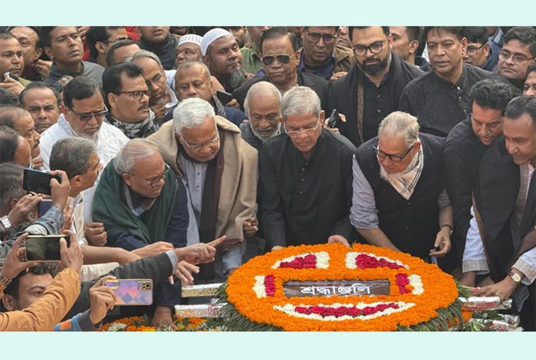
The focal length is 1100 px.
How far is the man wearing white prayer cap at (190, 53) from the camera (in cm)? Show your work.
Endpoints: (201, 36), (176, 68)
True size: about 37.2 cm
Size in the image = sqrt((201 - 176)^2 + (68 - 36)^2) = 41 px
Depth = focal length * true size / size in the image = 1100 * 37.2 / 41 = 998.0 cm
